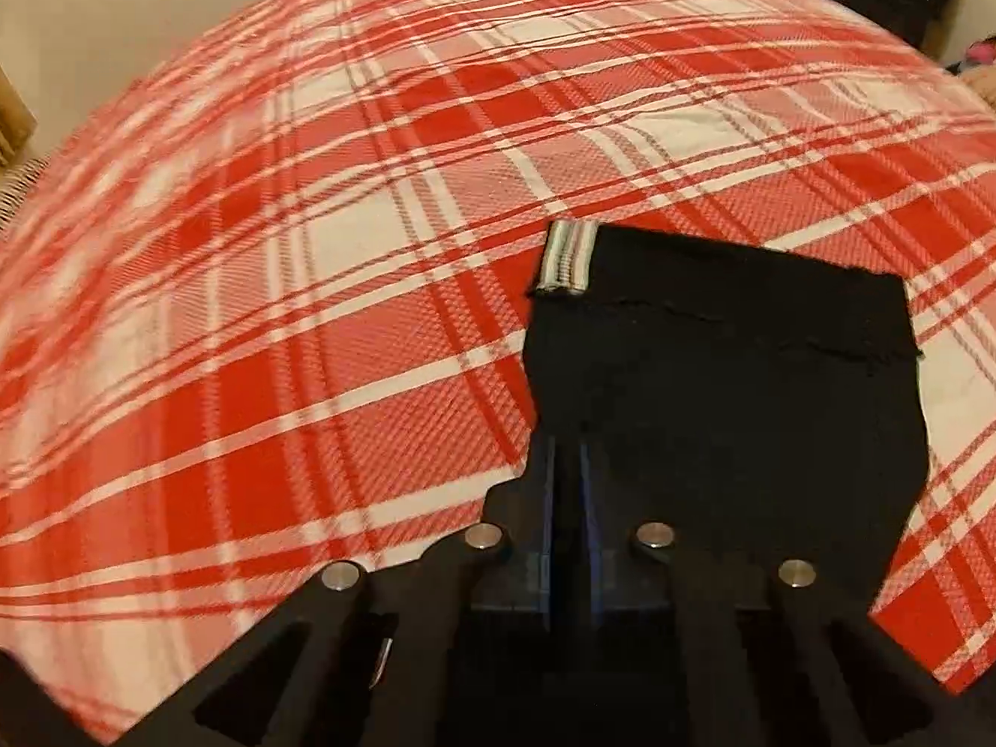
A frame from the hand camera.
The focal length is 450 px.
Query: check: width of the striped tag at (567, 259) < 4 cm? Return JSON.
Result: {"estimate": true}
